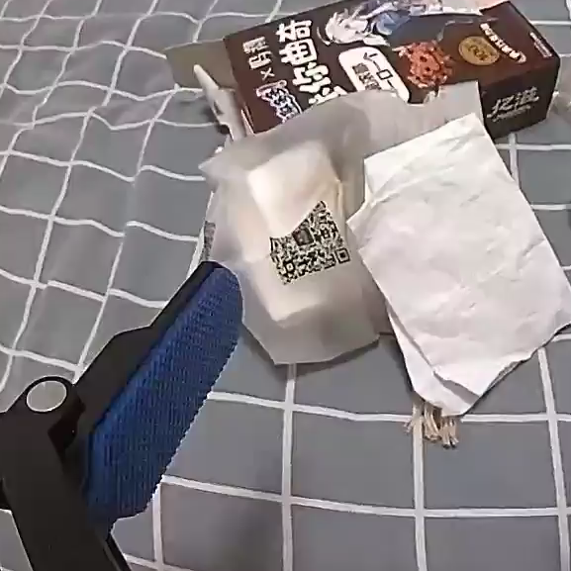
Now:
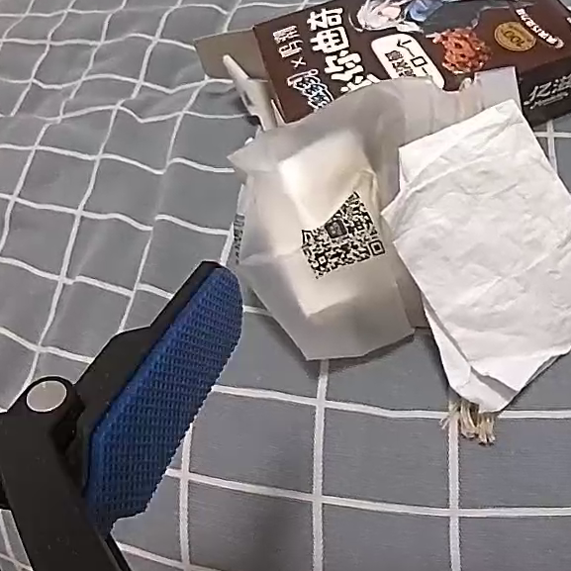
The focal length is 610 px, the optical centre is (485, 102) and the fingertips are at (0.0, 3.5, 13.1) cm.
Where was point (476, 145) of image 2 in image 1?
[439, 157]
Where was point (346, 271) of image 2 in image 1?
[313, 278]
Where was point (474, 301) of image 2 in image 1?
[437, 308]
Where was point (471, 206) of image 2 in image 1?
[435, 216]
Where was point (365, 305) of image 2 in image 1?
[331, 311]
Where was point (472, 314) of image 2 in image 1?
[435, 320]
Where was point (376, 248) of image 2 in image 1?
[342, 256]
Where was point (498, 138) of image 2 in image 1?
[461, 150]
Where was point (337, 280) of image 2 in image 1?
[305, 287]
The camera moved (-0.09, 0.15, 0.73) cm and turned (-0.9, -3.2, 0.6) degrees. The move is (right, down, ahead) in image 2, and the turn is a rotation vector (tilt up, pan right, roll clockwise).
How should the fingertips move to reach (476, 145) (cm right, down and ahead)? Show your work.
In image 1: (439, 157)
Lens distortion: small
Corrected for the turn = (439, 157) rotated by (0.9, 3.2, -0.6) degrees = (474, 148)
Shift in y = 148 - 145 = 3 px, too small to triangulate
Estimated depth ≈ 21.5 cm
Right of the camera = (x - centre x) × depth / focal length = (476 - 485) × 21.5 / 610 = -0.3 cm
Down from the camera = (y - centre y) × depth / focal length = (145 - 102) × 21.5 / 610 = 1.5 cm
From the fingertips = (right, down, depth) - fingertips = (-0.3, 1.5, 21.5) - (0.0, 3.5, 13.1) = (-0.3, -2.0, 8.4) cm
Is that point where the fingertips would close? no
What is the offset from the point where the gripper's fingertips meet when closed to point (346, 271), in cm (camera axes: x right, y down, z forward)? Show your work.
In image 1: (313, 278)
Lens distortion: too large to triangulate
Estimated depth ≈ 20.2 cm
Right of the camera ≈ -4.8 cm
Down from the camera ≈ 5.8 cm
From the fingertips = (right, down, depth) - fingertips = (-4.8, 5.8, 20.2) - (0.0, 3.5, 13.1) = (-4.8, 2.3, 7.1) cm
Is that point where the fingertips would close? no
